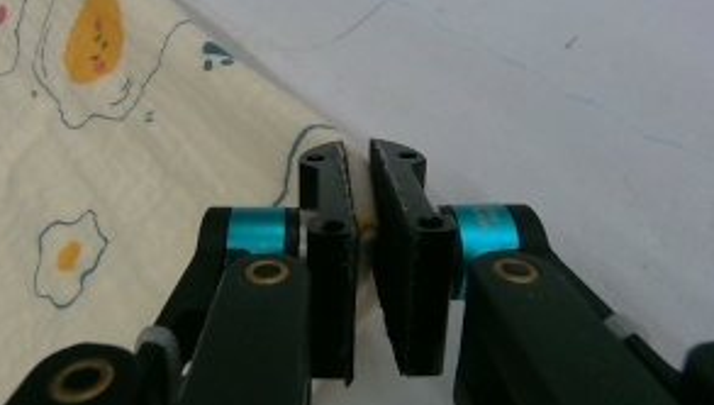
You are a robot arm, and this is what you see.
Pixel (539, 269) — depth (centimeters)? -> 7.3
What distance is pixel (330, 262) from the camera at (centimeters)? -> 7.6
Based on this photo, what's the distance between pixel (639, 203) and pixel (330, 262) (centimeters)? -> 7.7
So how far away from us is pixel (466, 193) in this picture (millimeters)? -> 130
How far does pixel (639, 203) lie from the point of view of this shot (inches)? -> 4.7
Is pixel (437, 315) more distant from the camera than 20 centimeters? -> no
